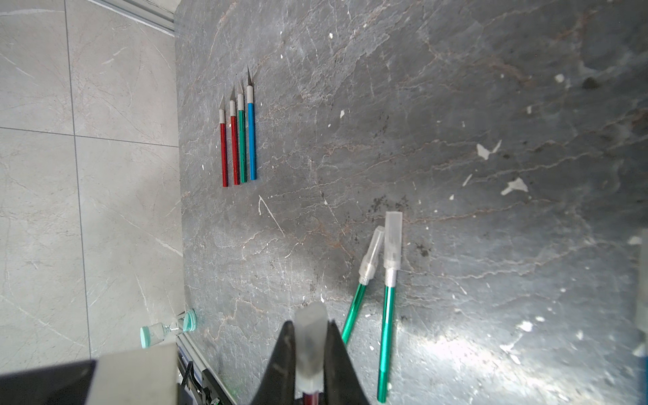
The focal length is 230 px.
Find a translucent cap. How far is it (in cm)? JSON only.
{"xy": [370, 260], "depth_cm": 17.9}
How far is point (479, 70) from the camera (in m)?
0.13
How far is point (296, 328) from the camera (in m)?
0.08
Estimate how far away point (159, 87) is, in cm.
57.3
